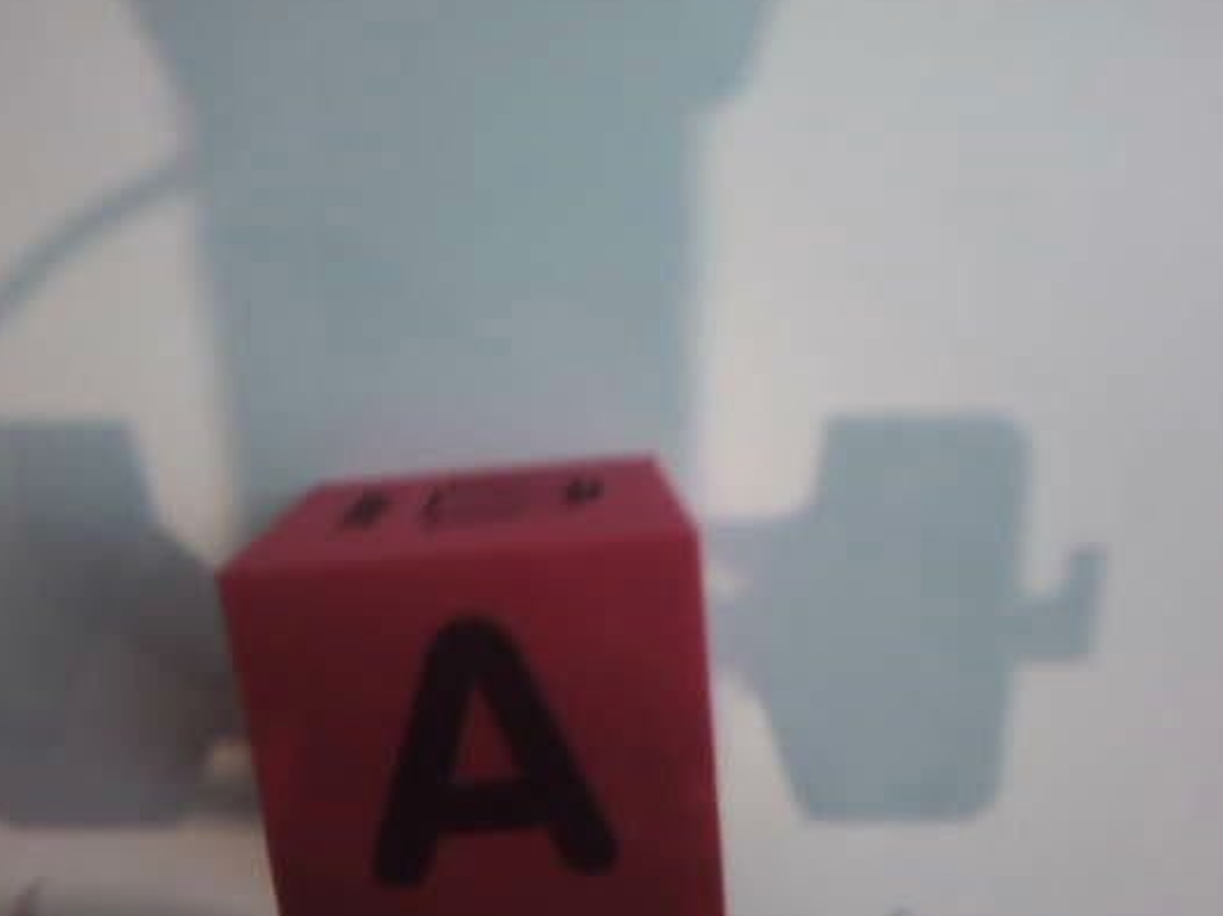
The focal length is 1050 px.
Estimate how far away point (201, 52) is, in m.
0.144
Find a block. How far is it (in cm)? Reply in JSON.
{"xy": [468, 647], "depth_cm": 10.9}
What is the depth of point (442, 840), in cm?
11.3
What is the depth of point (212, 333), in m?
0.152
